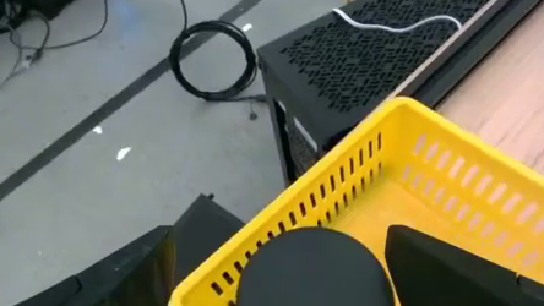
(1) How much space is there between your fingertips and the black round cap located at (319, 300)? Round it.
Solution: 0.02 m, roughly.
